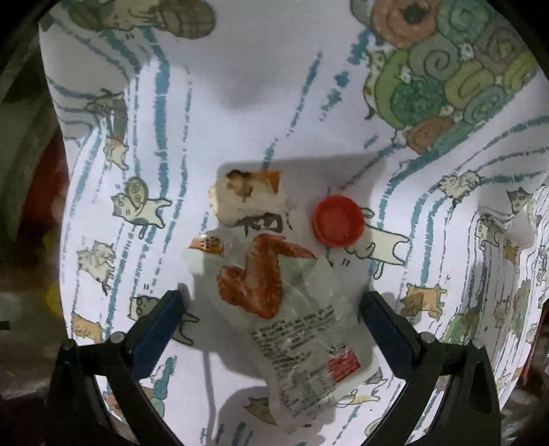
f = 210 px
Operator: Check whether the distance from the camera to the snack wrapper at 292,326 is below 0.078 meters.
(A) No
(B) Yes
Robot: A
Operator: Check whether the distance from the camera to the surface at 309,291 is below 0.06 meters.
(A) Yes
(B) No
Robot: B
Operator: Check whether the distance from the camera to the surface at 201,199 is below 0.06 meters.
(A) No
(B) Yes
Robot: A
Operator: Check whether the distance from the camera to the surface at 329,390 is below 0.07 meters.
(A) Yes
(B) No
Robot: B
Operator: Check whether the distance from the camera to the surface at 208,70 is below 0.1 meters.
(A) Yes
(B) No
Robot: A
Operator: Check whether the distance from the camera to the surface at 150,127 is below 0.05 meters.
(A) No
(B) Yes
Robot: A
